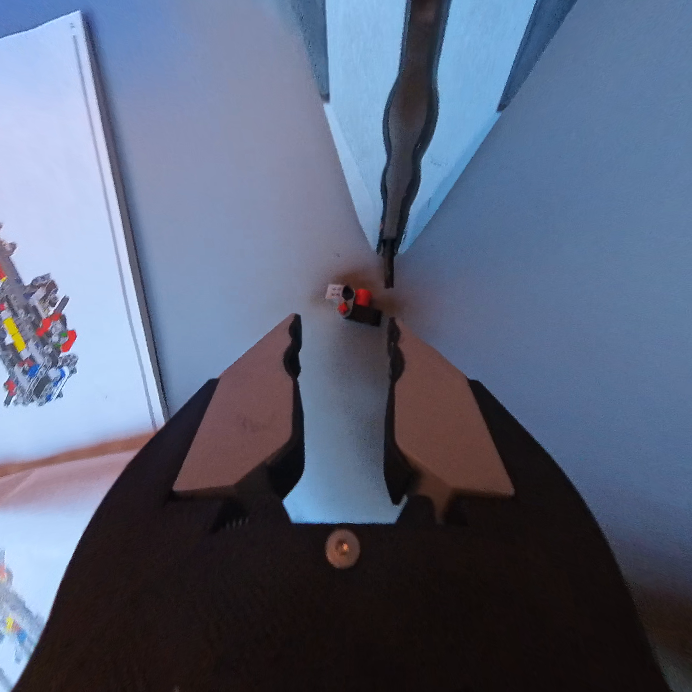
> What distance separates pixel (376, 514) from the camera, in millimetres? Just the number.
160
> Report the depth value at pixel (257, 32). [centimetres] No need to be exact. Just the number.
17
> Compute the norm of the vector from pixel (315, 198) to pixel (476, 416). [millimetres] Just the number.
144
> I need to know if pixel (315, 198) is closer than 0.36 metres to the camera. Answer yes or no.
Yes
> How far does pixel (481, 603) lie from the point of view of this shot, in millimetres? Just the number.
44
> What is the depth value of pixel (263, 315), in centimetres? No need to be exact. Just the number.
17
